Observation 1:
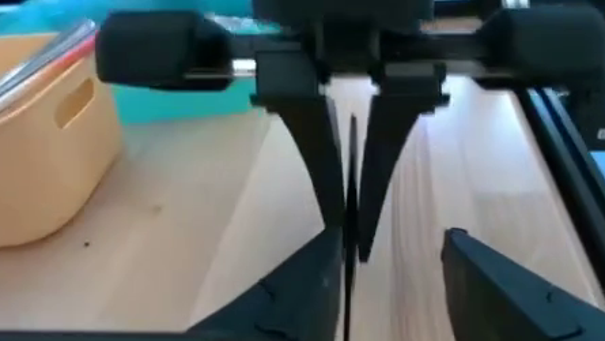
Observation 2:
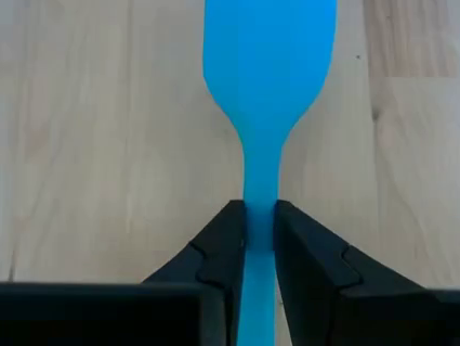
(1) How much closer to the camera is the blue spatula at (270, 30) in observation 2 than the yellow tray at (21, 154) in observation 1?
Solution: 4.6 in
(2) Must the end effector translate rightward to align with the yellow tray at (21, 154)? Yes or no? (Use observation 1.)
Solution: no
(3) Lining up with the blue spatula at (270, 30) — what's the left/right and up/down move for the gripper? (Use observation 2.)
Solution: 0.2 in to the right / 2.1 in up
